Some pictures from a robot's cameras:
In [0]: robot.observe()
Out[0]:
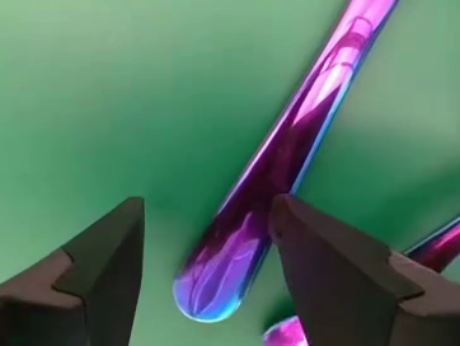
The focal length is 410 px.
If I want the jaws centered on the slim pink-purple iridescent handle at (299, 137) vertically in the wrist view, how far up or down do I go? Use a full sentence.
In gripper coordinates, the vertical delta from the gripper's pointing axis to the slim pink-purple iridescent handle at (299, 137) is 2.1 cm up.
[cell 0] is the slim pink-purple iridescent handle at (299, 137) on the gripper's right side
Yes
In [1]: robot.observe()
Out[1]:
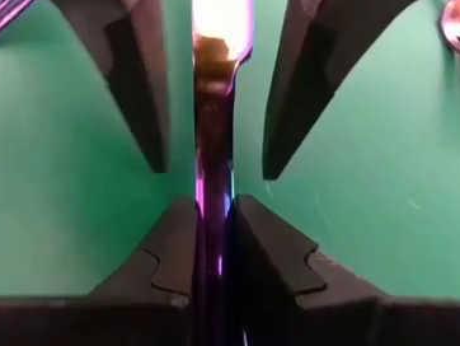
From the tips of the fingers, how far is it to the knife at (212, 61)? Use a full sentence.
Distance from the claw tips to the knife at (212, 61) is estimated at 4.1 cm.
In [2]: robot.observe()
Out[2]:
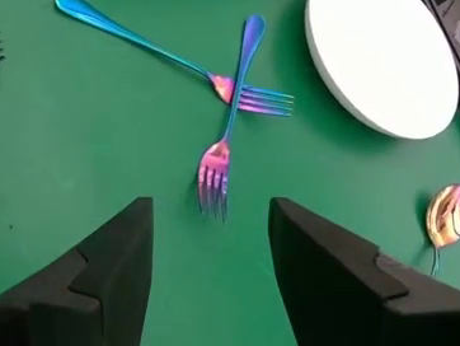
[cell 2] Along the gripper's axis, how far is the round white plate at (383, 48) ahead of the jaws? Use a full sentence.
For the fingertips to be even with the round white plate at (383, 48), the arm must advance 34.2 cm.
